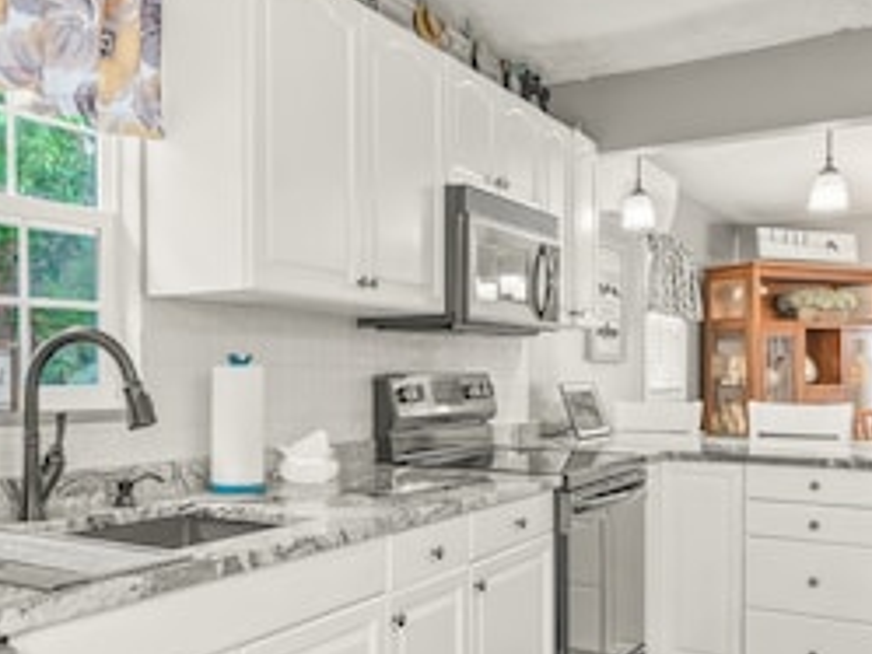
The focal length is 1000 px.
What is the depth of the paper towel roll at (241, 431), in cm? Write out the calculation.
Edges: (238, 352), (238, 493)
Actual size ≈ 33.6 cm
Size in the image = 493 - 352 = 141 px
Depth = focal length × actual size / size in the image = 1000 × 33.6 / 141 = 238.3 cm
